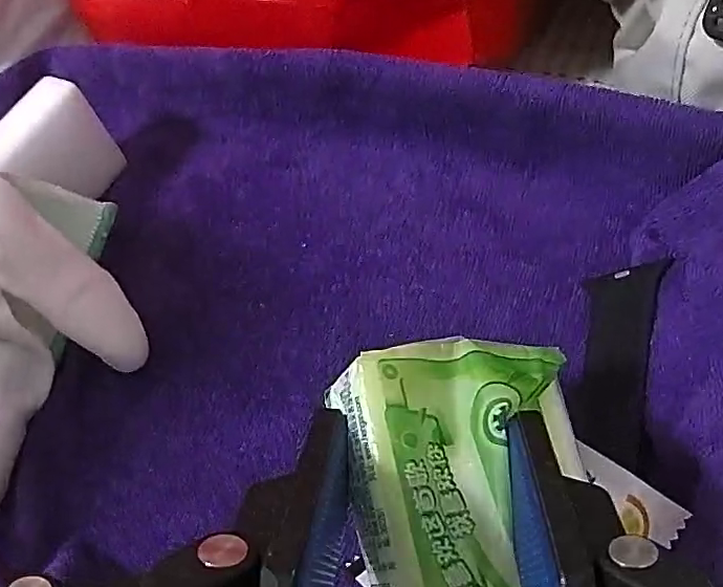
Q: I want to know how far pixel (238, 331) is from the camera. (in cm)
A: 21.0 centimetres
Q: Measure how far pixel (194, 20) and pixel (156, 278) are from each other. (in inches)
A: 4.5 inches
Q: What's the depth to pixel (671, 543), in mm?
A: 126 millimetres
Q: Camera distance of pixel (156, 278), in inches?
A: 9.1 inches
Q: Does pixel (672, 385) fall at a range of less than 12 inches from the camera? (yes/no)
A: yes
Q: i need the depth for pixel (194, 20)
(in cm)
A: 25.6 centimetres
